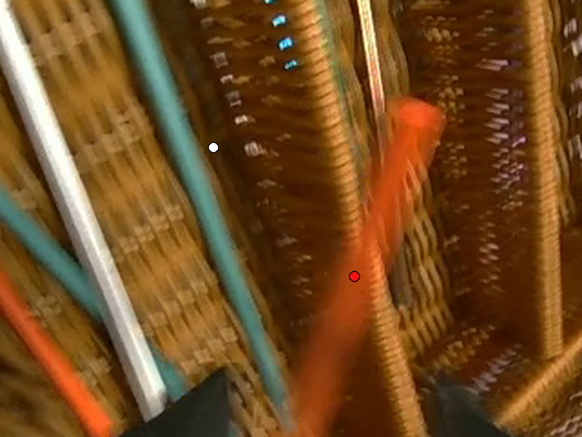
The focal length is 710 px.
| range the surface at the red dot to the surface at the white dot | 6 centimeters |
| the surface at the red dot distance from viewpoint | 21 centimeters |
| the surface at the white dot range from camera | 22 centimeters |
